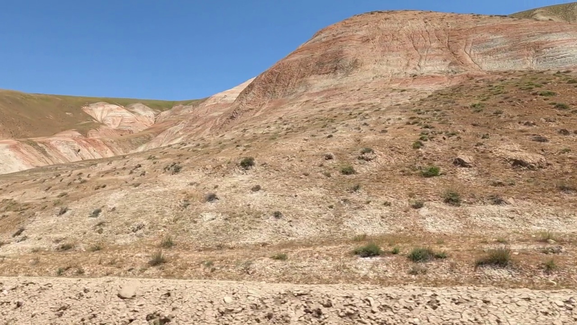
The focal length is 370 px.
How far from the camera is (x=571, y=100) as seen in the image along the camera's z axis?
2591 centimetres

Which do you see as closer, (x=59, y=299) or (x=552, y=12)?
(x=59, y=299)

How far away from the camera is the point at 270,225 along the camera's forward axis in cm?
1697

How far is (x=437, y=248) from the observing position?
12.7 metres

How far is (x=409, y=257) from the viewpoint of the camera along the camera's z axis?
470 inches

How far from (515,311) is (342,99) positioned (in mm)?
31855

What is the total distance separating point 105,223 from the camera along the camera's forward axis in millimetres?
18312

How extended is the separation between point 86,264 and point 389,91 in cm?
3174

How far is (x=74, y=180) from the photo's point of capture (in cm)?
3012

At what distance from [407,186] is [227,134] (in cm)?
2066

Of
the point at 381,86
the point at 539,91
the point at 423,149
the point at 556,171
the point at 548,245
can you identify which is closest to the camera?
the point at 548,245

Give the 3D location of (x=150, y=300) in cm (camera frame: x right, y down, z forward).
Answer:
(-367, 367, 979)

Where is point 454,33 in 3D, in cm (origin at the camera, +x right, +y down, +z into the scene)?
(2172, -1693, 4819)

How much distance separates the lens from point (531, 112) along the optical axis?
82.2 ft

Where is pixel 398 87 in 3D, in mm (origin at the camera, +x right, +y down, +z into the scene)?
(11498, -7815, 38500)

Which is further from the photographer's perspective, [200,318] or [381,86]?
[381,86]

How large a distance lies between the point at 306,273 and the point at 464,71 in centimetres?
3567

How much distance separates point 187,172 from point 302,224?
10407 millimetres

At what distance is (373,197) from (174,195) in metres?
10.9

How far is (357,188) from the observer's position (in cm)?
1945

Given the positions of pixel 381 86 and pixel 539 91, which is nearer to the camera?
pixel 539 91

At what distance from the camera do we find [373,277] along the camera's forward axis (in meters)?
11.1

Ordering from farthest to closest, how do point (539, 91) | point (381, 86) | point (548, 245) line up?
point (381, 86) > point (539, 91) > point (548, 245)
